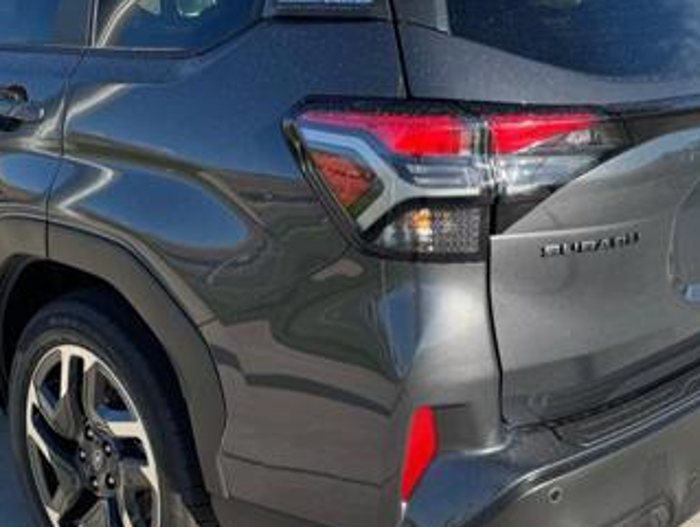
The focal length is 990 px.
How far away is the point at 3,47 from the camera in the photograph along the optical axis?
95.9 inches

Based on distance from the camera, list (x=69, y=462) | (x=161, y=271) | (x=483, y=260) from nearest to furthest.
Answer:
(x=483, y=260) → (x=161, y=271) → (x=69, y=462)

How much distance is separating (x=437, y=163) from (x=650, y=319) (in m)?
0.60

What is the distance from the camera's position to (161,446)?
2.10 m

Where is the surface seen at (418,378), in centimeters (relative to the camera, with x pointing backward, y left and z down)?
(-166, -11, 19)

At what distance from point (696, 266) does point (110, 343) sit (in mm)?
1226

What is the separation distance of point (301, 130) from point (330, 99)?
0.23 feet

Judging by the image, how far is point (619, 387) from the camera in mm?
1929

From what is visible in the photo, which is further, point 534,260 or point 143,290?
point 143,290

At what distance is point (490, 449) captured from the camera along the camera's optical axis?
1725mm

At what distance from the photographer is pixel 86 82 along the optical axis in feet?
7.04

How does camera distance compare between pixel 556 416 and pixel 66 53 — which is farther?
pixel 66 53

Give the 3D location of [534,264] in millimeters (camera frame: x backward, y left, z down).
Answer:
(-1700, -308, 0)

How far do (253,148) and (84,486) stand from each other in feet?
3.55

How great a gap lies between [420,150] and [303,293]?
1.10 feet

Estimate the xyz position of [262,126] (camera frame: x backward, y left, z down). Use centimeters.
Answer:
(-178, 16, -25)

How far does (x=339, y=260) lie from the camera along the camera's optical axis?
1.70 m

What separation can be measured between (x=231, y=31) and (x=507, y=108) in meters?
0.60

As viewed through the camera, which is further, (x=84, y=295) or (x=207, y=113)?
(x=84, y=295)

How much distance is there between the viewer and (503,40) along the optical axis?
1.71m

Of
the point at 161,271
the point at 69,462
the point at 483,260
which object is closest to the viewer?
the point at 483,260

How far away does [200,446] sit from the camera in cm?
201

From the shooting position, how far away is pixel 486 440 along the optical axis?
172cm
